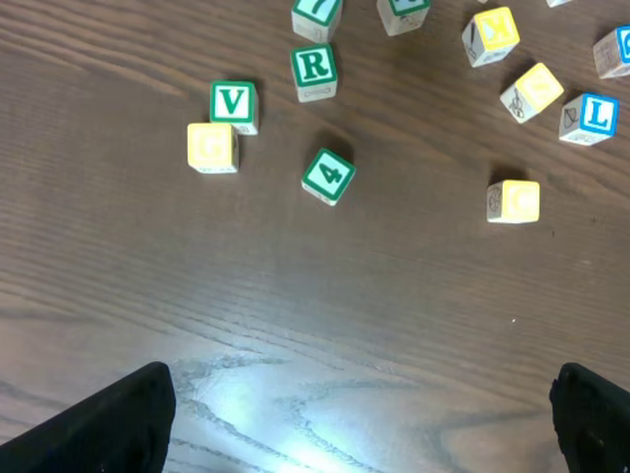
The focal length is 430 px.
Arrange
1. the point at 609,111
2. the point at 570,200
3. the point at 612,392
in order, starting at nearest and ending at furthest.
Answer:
the point at 612,392 → the point at 609,111 → the point at 570,200

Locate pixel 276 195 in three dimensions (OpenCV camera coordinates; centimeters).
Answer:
(-2.9, -3.2, 33.8)

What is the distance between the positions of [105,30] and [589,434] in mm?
394

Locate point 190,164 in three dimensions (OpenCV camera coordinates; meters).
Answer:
(-0.086, -0.050, 0.311)

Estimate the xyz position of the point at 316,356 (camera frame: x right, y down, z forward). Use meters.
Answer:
(0.002, 0.093, 0.333)

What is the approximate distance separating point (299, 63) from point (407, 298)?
19.6cm

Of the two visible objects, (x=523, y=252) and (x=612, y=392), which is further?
(x=523, y=252)

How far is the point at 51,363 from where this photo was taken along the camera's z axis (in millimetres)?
334

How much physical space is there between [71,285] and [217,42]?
8.49 inches

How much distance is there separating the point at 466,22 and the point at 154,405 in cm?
36.6

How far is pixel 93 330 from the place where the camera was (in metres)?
0.33

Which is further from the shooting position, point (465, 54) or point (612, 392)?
point (465, 54)

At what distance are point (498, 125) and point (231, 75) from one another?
219 millimetres

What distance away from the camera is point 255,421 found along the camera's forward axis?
0.33m

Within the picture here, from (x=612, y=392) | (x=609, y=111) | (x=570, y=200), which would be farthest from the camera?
(x=570, y=200)

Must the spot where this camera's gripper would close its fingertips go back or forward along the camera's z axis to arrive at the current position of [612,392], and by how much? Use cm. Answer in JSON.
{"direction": "back", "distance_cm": 2.3}

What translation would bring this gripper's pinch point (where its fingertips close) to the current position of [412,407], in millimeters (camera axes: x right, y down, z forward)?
(69, 102, 236)

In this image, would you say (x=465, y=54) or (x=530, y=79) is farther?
(x=465, y=54)

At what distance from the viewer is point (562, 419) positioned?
0.09 m

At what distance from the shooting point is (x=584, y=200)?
1.106ft

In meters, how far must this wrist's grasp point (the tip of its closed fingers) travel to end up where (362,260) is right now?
0.24

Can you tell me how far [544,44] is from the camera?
342mm

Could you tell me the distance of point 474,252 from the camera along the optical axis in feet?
1.10

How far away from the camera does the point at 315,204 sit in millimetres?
338

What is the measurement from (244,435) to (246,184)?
19.2 cm

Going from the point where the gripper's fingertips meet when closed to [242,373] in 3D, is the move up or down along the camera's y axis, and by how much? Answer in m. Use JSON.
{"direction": "down", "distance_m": 0.071}

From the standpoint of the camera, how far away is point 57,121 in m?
0.34
